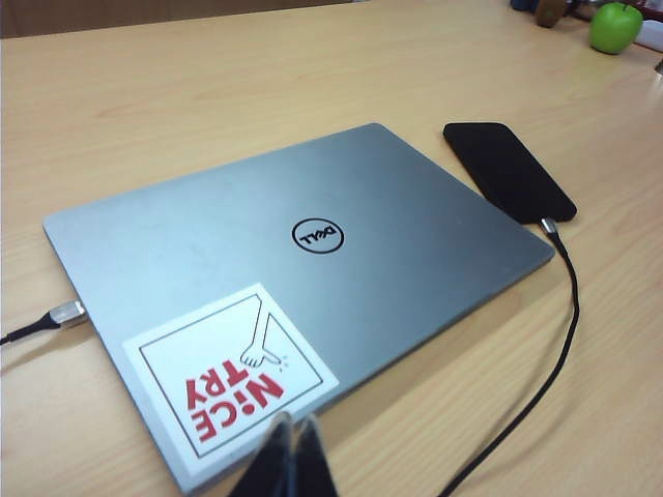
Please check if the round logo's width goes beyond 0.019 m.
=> yes
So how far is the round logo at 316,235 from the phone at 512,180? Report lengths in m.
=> 0.228
